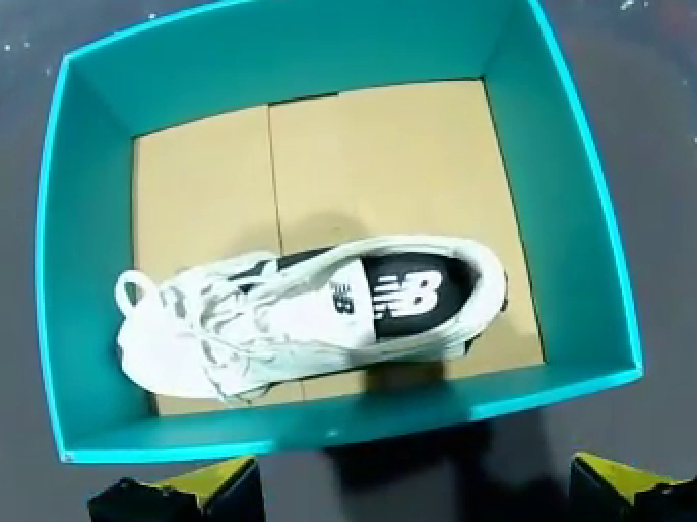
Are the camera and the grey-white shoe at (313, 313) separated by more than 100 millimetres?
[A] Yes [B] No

[A]

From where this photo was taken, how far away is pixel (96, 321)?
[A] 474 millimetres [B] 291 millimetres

[B]

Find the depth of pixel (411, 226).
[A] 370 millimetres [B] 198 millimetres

[A]

